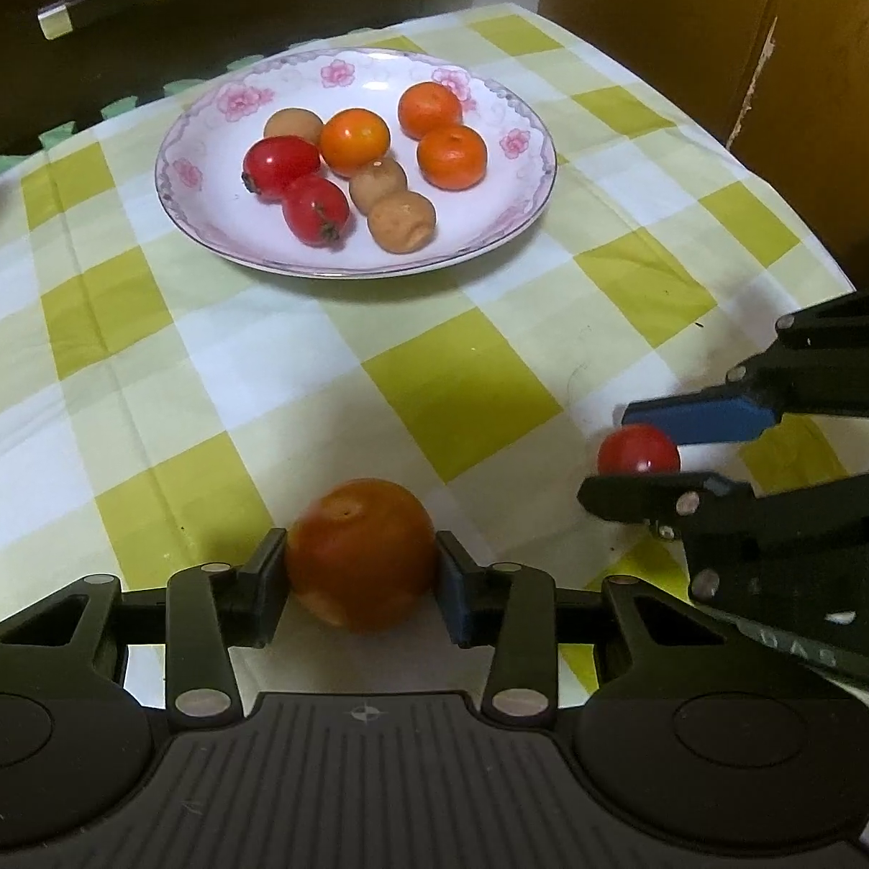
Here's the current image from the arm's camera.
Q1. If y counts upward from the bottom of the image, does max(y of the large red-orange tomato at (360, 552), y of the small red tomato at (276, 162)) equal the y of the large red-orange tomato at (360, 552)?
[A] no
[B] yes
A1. [A] no

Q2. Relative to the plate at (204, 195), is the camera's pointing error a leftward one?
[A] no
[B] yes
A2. [A] no

